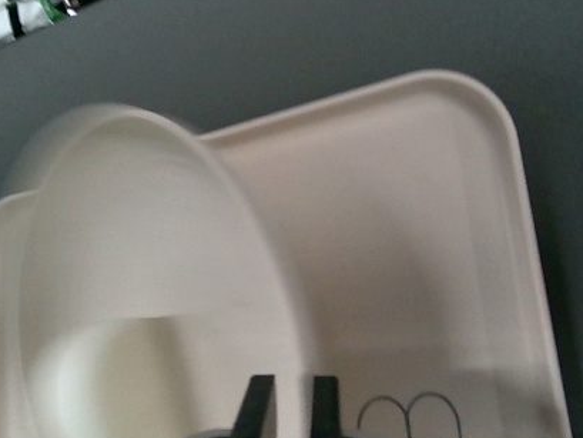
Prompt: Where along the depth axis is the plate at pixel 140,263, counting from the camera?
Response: 246 mm

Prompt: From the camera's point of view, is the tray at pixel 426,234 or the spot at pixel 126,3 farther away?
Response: the spot at pixel 126,3

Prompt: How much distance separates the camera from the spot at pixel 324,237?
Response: 241 mm

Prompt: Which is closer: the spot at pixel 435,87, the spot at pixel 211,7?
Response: the spot at pixel 435,87

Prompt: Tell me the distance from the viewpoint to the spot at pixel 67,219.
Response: 265 mm

